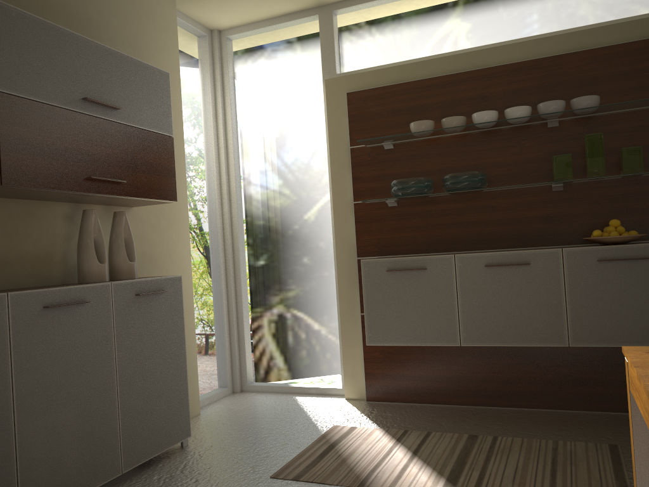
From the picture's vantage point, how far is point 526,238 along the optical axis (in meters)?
3.64

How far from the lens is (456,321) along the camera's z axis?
137 inches

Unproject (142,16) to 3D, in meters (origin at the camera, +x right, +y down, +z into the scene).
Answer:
(-1.20, -1.50, 3.72)

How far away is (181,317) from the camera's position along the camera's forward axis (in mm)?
3346

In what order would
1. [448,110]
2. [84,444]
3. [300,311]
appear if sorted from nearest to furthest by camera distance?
[84,444] → [448,110] → [300,311]

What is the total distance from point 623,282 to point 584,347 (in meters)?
0.59

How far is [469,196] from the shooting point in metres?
3.78

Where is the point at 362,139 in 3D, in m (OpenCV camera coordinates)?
(0.27, -0.75, 4.07)

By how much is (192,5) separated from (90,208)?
1.89 meters

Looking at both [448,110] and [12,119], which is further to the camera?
[448,110]

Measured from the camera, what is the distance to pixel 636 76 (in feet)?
11.1

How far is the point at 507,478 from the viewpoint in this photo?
8.51ft

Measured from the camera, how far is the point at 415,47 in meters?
4.07

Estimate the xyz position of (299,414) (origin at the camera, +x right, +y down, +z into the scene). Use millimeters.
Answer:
(-172, 1175, 3865)

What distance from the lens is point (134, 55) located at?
3.62 m

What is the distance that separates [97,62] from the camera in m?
2.85

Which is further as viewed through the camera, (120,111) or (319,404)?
(319,404)

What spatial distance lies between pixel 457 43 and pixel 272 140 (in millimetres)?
1575

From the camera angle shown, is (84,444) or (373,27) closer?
(84,444)

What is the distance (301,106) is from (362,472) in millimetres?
2786

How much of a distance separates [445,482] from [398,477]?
224mm

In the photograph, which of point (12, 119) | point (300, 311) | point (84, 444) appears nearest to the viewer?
point (12, 119)

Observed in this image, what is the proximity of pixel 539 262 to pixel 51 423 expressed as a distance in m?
2.68
